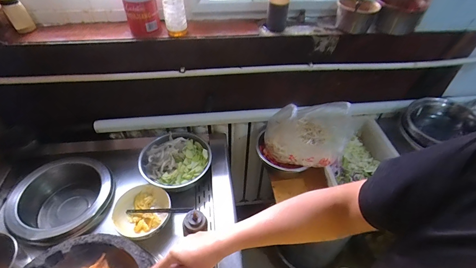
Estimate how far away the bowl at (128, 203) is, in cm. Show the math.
Opposite edges: (111, 214), (170, 214)
Real size: about 17.9 cm
Size in the image = 170 - 111 = 59 px
Focal length: about 260 px
Depth = focal length * real size / size in the image = 260 * 17.9 / 59 = 78.9 cm
